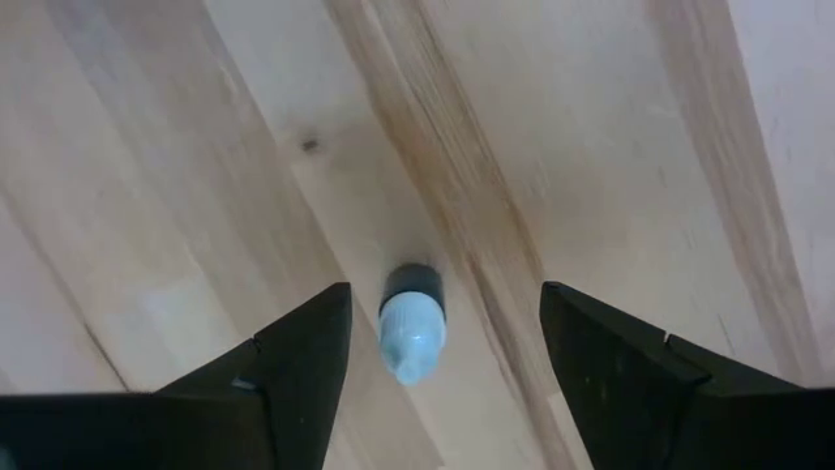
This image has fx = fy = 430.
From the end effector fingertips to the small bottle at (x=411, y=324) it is 0.6 in.
